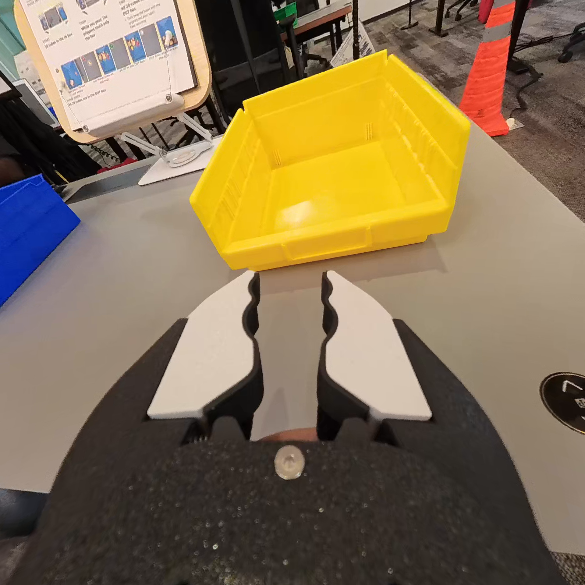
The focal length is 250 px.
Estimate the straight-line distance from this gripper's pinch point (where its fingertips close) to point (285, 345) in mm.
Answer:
91

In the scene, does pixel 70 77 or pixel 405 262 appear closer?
pixel 405 262

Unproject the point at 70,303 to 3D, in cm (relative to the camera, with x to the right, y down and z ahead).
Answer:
(-32.2, 1.6, 35.6)

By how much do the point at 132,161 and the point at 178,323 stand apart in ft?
9.77

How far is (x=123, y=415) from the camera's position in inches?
2.40

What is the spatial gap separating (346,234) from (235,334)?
6.37 inches

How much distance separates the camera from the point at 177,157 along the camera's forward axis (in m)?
0.61

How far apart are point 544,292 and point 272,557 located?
241 mm

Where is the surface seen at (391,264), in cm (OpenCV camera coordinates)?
(9.6, -2.7, 23.7)

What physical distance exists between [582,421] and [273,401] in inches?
7.17

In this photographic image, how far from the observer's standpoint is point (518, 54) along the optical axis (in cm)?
203.8

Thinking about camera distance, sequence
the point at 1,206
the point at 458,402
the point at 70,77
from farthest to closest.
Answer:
the point at 70,77
the point at 1,206
the point at 458,402

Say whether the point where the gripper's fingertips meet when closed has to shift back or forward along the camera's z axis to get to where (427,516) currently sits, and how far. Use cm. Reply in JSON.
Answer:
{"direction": "back", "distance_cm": 10.1}

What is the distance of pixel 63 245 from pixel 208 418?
63.5 cm

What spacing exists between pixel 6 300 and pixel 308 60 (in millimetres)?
5327

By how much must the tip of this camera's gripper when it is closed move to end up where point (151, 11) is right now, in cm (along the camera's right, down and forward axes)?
(-22.7, -44.3, 25.3)

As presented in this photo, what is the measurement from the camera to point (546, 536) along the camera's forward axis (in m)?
0.11

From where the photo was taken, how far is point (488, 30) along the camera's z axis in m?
1.22

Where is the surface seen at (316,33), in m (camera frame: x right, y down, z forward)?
(0.183, -2.008, 1.904)

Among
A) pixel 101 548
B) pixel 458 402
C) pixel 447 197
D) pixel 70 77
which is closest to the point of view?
pixel 101 548

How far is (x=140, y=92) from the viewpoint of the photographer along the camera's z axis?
17.33 inches

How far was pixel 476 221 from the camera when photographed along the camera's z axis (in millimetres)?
241

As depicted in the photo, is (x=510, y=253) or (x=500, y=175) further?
(x=500, y=175)

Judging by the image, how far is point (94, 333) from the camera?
29.8cm

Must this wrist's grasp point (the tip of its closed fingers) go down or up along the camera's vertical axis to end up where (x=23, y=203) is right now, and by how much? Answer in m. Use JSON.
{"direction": "up", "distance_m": 0.155}

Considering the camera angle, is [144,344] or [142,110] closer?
[144,344]

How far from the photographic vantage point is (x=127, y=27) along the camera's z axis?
410mm
